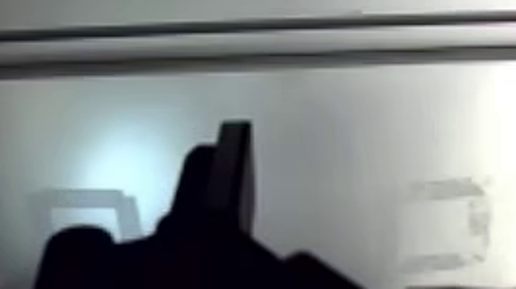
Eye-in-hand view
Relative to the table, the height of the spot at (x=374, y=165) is 0.0 cm.
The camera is 51.3 cm above the table.
